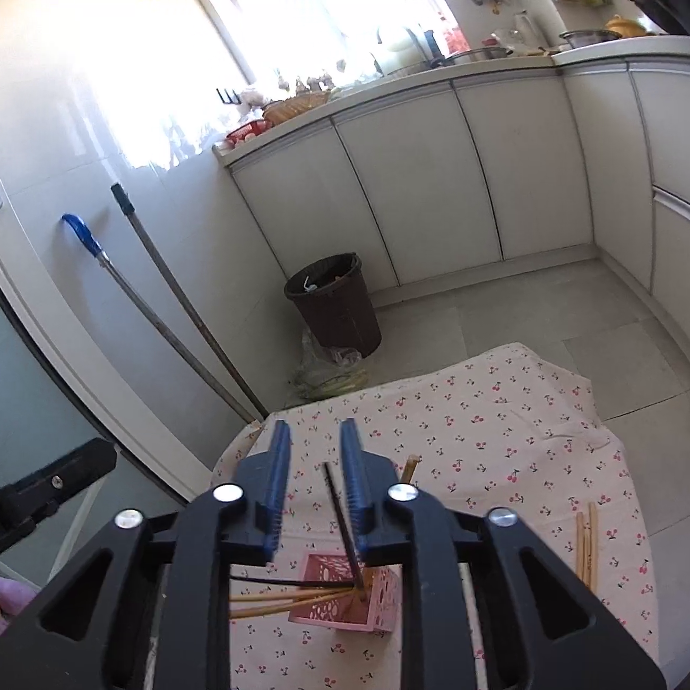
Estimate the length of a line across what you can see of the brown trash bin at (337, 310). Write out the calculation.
Physical size ≈ 21.5 cm
Opposite edges: (303, 318), (370, 300)
Size in pixels = sqrt((370 - 303)^2 + (318 - 300)^2) = 69 px
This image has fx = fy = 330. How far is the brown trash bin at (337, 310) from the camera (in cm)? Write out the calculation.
Depth = focal length * physical size / size in pixels = 330 * 21.5 / 69 = 102.8 cm
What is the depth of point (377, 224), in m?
1.032
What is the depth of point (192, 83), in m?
0.862
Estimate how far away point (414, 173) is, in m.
0.890
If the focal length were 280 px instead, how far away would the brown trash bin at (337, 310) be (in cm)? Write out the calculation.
Depth = focal length * physical size / size in pixels = 280 * 21.5 / 69 = 87.2 cm
